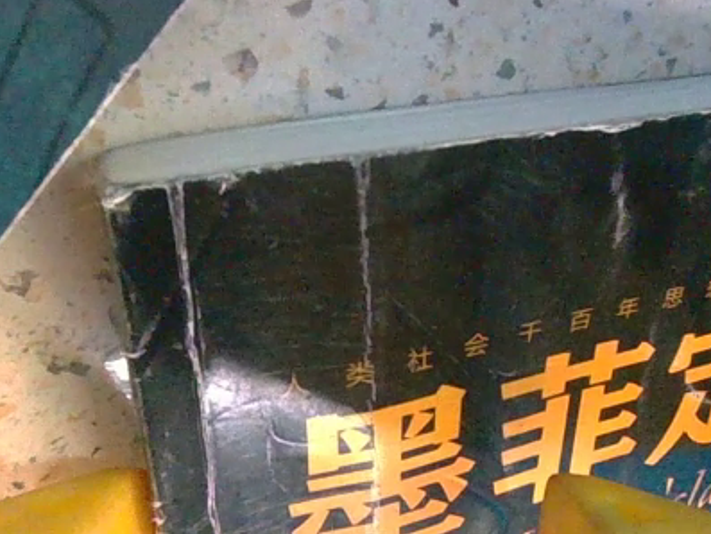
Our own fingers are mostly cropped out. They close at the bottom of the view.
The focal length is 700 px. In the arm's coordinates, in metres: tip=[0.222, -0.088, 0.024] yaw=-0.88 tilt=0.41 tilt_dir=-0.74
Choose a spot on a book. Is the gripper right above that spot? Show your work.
Book: at (405, 316)
Going straight down, the gripper lands at: (346, 509)
Error right in the image: about 0.007 m
Error up in the image: about 0.028 m
Image right, in the arm's axes = (cos(yaw), sin(yaw)) = (cos(-0.88), sin(-0.88)) = (0.637, -0.771)
Image up, in the arm's axes = (-sin(yaw), cos(yaw)) = (0.771, 0.637)
Move = error right * image right + error up * image up = 0.007 * (0.637, -0.771) + 0.028 * (0.771, 0.637) = (0.026, 0.012) m
Goal = tip + move = (0.222, -0.088) + (0.026, 0.012) = (0.248, -0.076) m
Distance to move = sqrt(0.026^2 + 0.012^2) = 0.029 m
Lined up (within 0.02 m)? 0.029 >= 0.02, so no
